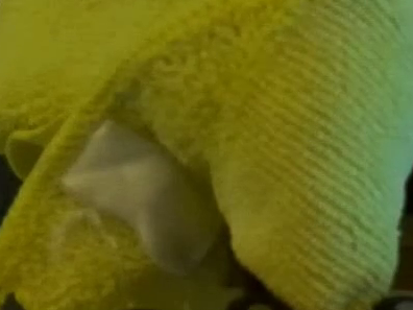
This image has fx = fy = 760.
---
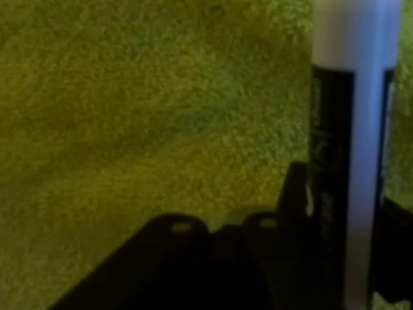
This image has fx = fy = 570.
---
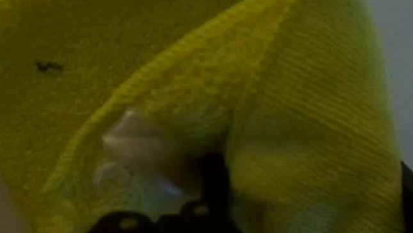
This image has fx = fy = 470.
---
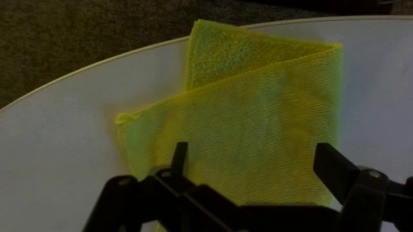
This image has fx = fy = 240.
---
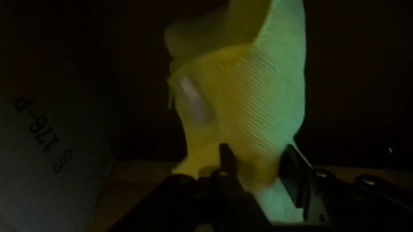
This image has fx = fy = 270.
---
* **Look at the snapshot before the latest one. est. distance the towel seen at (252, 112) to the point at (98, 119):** 142 mm.
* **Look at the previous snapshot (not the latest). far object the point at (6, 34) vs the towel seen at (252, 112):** The point at (6, 34).
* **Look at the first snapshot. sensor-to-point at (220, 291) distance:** 155 mm.
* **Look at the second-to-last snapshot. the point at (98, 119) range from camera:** 223 mm.
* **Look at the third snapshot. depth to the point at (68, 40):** 173 mm.
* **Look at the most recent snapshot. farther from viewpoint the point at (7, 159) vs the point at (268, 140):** The point at (7, 159).
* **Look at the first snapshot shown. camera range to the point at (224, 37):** 139 mm.
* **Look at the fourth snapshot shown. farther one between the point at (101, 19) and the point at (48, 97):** The point at (101, 19).
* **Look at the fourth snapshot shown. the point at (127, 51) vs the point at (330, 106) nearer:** The point at (330, 106).
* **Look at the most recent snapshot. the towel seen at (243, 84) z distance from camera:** 151 mm.
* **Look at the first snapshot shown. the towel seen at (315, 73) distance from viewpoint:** 135 mm.
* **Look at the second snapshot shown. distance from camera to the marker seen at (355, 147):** 124 mm.
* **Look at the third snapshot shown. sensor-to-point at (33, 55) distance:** 177 mm.
